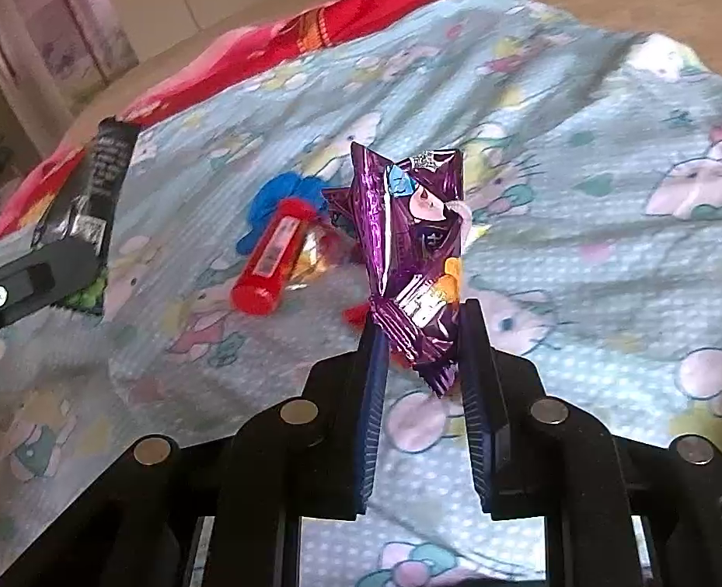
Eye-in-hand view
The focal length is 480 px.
[request] I'm wondering how far the cartoon-print quilt at pixel (650, 150) is from pixel (695, 378). (Unit: centimetres) Use a full sentence.
[reply] The cartoon-print quilt at pixel (650, 150) lies at a distance from pixel (695, 378) of about 17.2 centimetres.
[request] I'm wondering how far pixel (416, 82) is from pixel (379, 558). (Unit: centimetres) Use a full sentence.
[reply] Pixel (416, 82) lies at a distance from pixel (379, 558) of about 44.5 centimetres.
[request] I'm wondering how far pixel (430, 355) is from pixel (402, 301). (Unit: centimetres) Use a full sentence.
[reply] Pixel (430, 355) lies at a distance from pixel (402, 301) of about 1.5 centimetres.
[request] I'm wondering how far pixel (143, 256) is from pixel (570, 307). (Unit: centimetres) Use a full sentence.
[reply] Pixel (143, 256) lies at a distance from pixel (570, 307) of about 36.2 centimetres.
[request] distance from camera to the cartoon-print quilt at pixel (650, 150) in centimetres? Use a full sentence.
[reply] The cartoon-print quilt at pixel (650, 150) is at a depth of 27.0 centimetres.
[request] Depth reading at pixel (695, 378) in centimetres? Use a full sentence.
[reply] The depth of pixel (695, 378) is 17.7 centimetres.
